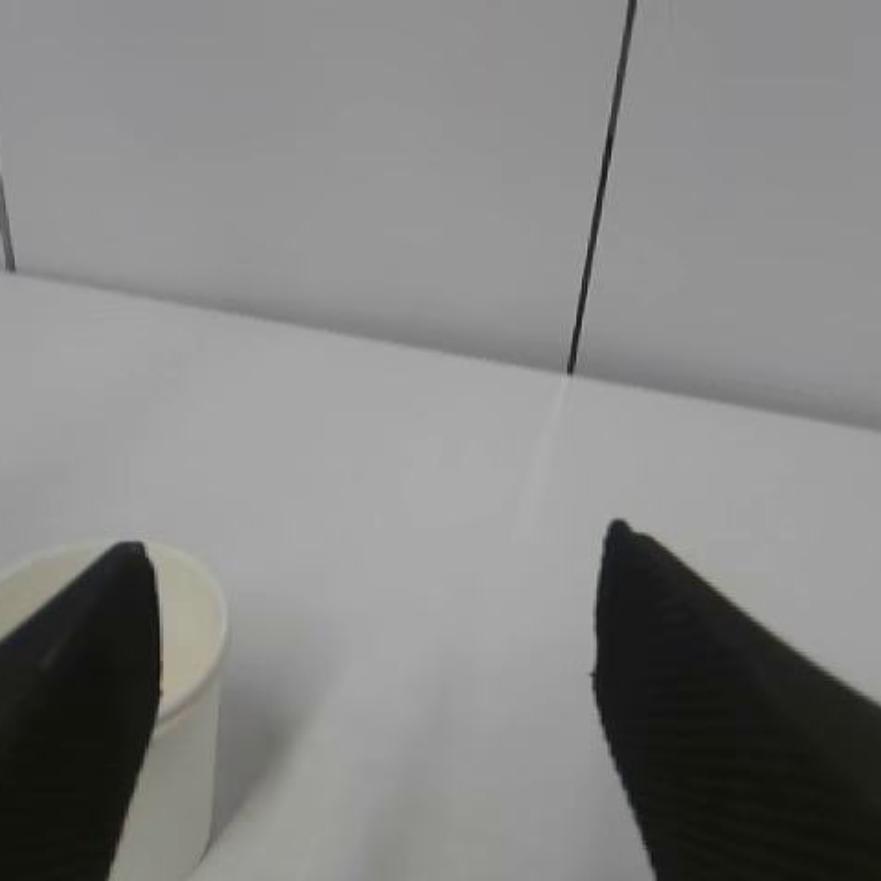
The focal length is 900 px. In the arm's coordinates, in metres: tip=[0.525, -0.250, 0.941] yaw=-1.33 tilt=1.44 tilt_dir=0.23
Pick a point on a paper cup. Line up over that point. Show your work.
Paper cup: at (169, 817)
Spot straight below the gripper: below the image
Error right in the image ≈ -0.044 m
Error up in the image ≈ 0.059 m
Image right, in the arm's axes = (cos(yaw), sin(yaw)) = (cos(-1.33), sin(-1.33)) = (0.238, -0.971)
Image up, in the arm's axes = (-sin(yaw), cos(yaw)) = (0.971, 0.238)
Move = error right × image right + error up × image up = -0.044 × (0.238, -0.971) + 0.059 × (0.971, 0.238) = (0.047, 0.057) m
Goal = tip + move = (0.525, -0.250) + (0.047, 0.057) = (0.572, -0.193) m
Length of the move = √(0.047² + 0.057²) = 0.074 m
Already lined up (within 0.02 m)? 0.074 ≥ 0.02, so no
